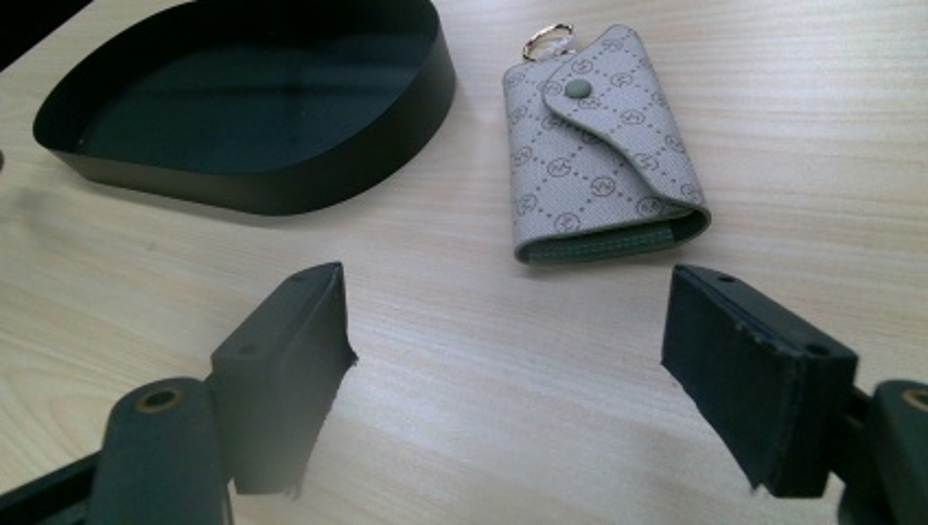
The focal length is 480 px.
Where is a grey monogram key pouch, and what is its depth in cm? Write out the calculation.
Position in the image: (607, 191)
Endpoints: (512, 186), (674, 124)
Size in pixels = sqrt((674 - 512)^2 + (186 - 124)^2) = 173 px
Physical size ≈ 6.2 cm
Depth = focal length * physical size / size in pixels = 480 * 6.2 / 173 = 17.2 cm
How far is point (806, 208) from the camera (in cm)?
16.4
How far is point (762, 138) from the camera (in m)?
0.185
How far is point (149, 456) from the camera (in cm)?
5.2
